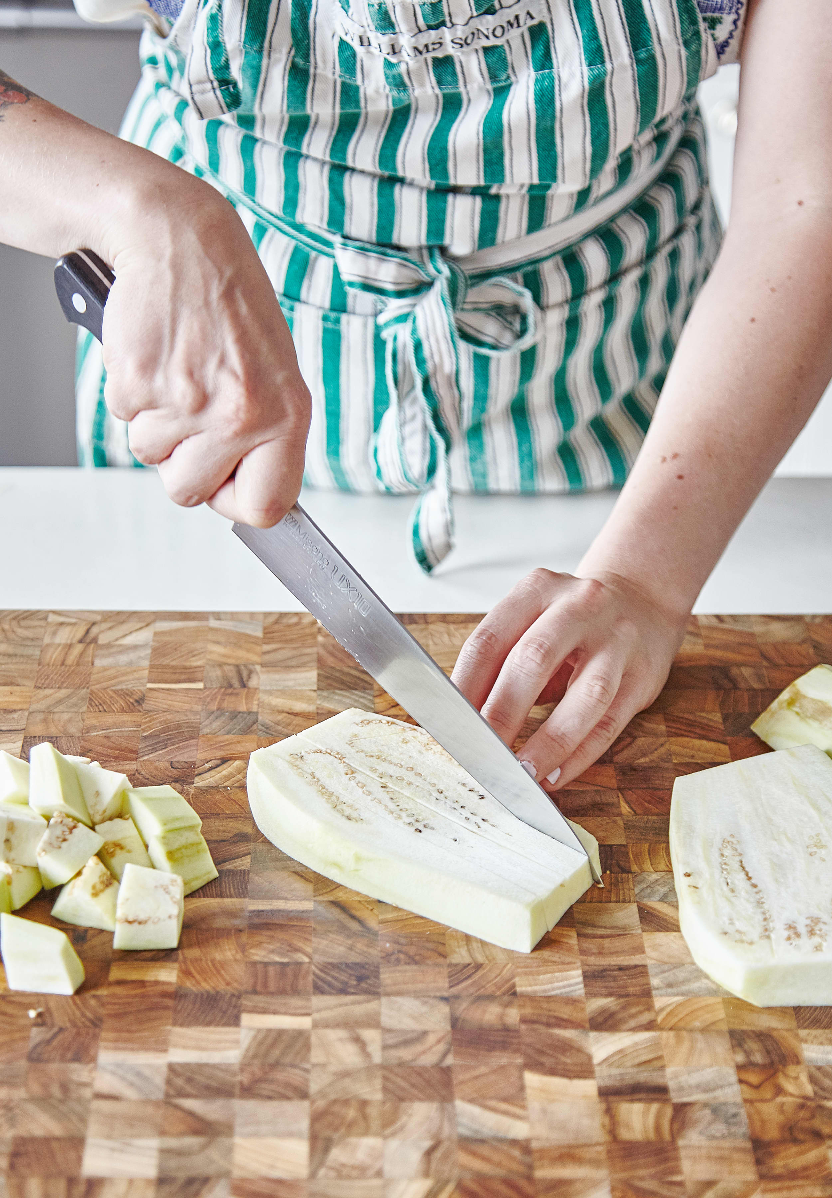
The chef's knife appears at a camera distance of 67.1 centimeters.
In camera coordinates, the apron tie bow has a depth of 78.7 centimeters.
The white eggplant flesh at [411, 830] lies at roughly 66.3 centimeters from the camera.
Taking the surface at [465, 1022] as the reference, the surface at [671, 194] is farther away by 24.3 centimeters.
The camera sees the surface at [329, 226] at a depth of 77.5 centimeters.
